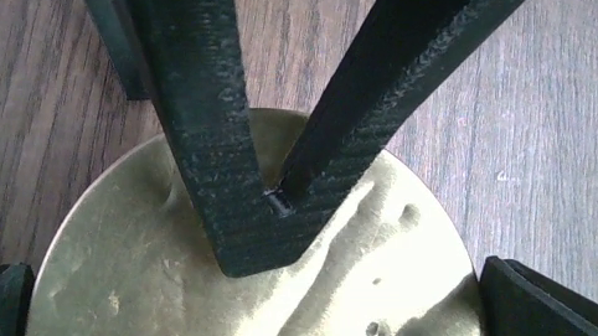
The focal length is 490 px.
is the gold lid seen at (139, 321) on the gripper's right side
Answer in JSON.
Answer: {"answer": false}
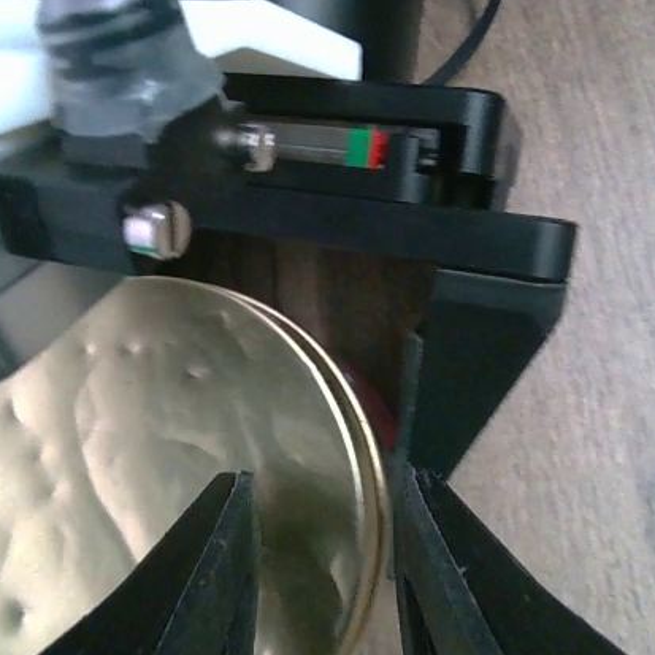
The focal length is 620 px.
is the gold lid seen at (65, 468) on the gripper's right side
Answer in JSON.
Answer: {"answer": false}
